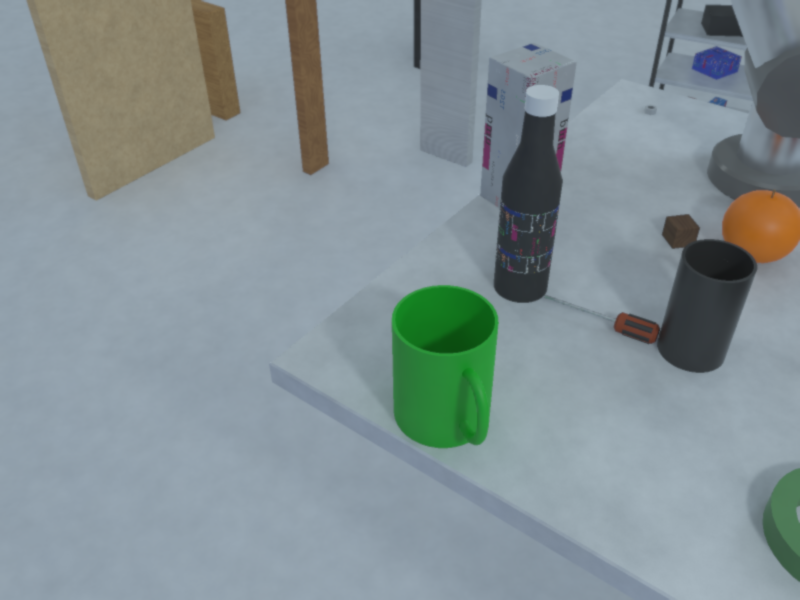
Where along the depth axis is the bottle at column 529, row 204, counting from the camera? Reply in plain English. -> The depth is 77 centimeters.
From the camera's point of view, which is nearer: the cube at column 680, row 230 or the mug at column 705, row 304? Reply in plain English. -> It looks like the mug is nearer.
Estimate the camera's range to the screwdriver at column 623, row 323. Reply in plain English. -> 80 centimeters or so.
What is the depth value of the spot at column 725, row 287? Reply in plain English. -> The camera is 70 centimeters from the spot at column 725, row 287.
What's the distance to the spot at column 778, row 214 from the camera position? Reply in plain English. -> Around 85 centimeters.
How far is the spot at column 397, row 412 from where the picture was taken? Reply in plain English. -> About 71 centimeters from the camera.
